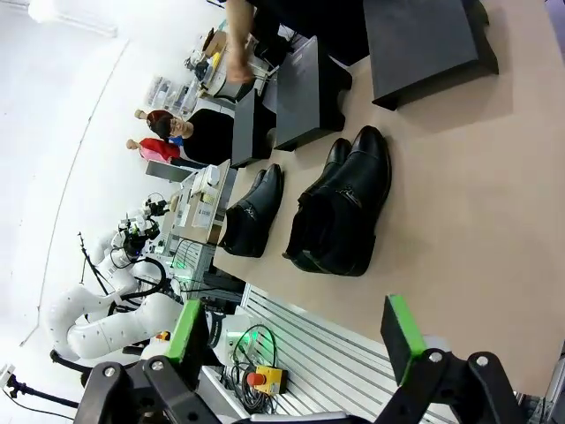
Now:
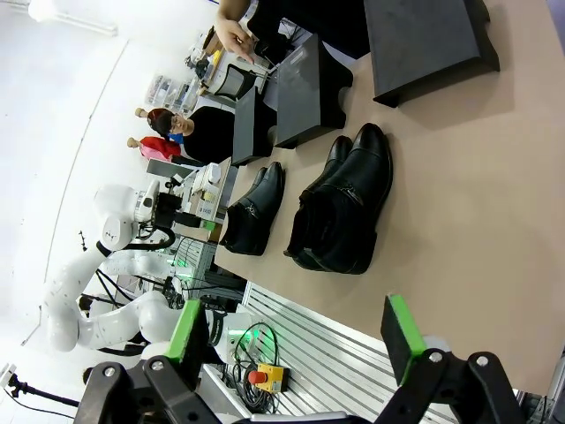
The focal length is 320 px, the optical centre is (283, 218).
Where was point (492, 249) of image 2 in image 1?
[490, 251]
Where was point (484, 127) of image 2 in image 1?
[482, 130]
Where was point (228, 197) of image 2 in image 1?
[227, 199]
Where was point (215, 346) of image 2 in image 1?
[214, 348]
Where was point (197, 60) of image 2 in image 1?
[196, 62]
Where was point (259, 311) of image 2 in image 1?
[257, 313]
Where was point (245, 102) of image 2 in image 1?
[245, 105]
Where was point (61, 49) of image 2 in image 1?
[61, 50]
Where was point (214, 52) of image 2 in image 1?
[213, 54]
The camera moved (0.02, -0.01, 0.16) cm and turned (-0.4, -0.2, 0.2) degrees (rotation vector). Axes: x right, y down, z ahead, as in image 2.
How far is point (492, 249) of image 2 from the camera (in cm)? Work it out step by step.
Match in image 1: (490, 251)
Lens distortion: too large to triangulate
Estimated depth: about 31.8 cm
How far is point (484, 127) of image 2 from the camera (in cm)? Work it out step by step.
Match in image 1: (482, 130)
Lens distortion: too large to triangulate
Estimated depth: about 36.2 cm
